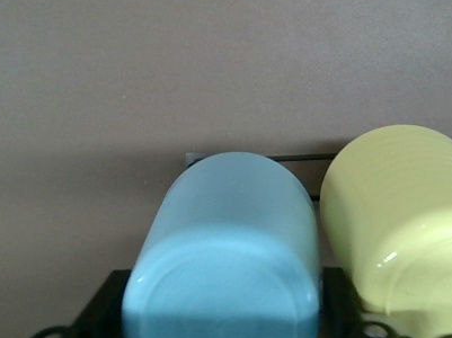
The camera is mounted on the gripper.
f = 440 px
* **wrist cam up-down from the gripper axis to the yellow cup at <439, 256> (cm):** up by 2.8
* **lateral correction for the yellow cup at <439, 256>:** right
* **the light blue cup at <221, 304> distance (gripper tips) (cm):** 4.0
